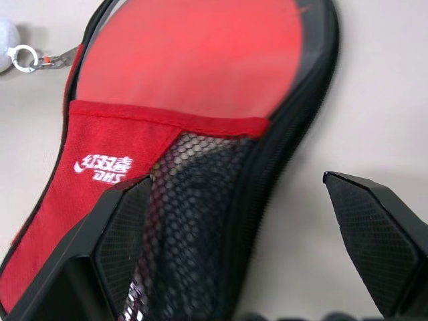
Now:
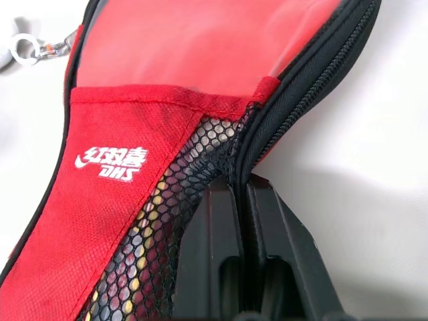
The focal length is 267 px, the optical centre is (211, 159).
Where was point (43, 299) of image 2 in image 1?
hidden
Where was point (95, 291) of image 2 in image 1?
hidden
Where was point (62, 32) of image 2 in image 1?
[61, 45]
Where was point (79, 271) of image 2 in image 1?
hidden
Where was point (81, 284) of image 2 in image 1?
hidden
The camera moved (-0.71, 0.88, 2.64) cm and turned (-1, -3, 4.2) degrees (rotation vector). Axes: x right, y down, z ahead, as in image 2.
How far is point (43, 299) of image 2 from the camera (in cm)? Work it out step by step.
Match in image 1: hidden, so can't triangulate
Estimated depth ≈ 10.1 cm
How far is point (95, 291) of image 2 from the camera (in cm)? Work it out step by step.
Match in image 1: hidden, so can't triangulate
Estimated depth ≈ 9.2 cm
